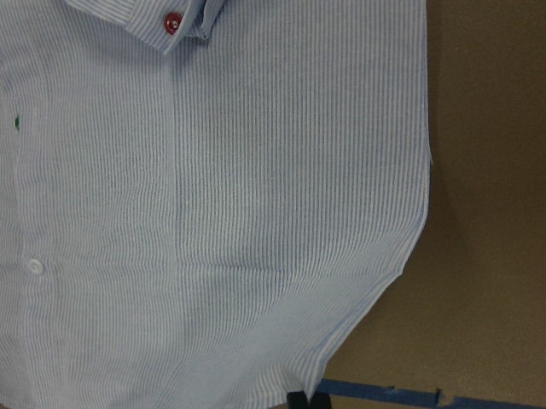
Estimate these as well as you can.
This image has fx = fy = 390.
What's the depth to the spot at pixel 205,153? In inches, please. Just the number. 9.9
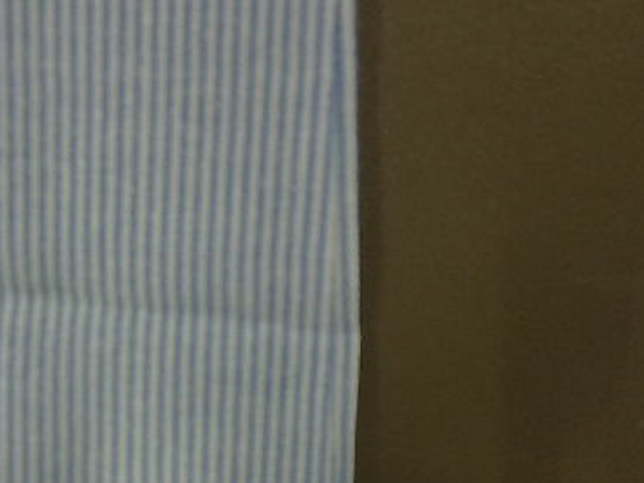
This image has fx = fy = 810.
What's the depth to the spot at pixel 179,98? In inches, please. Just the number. 5.0
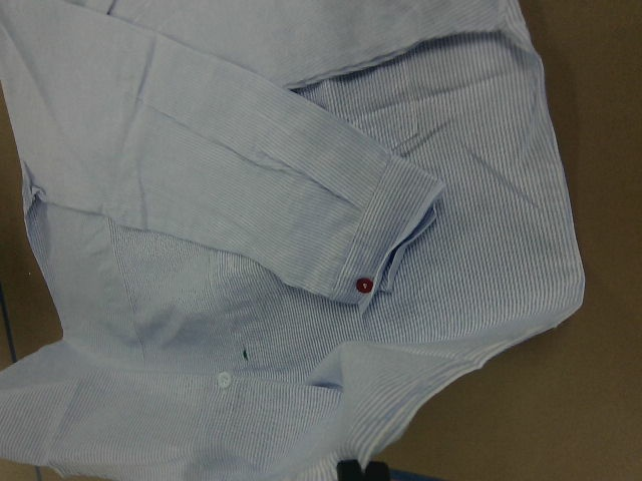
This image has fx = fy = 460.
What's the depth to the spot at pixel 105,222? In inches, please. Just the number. 18.8
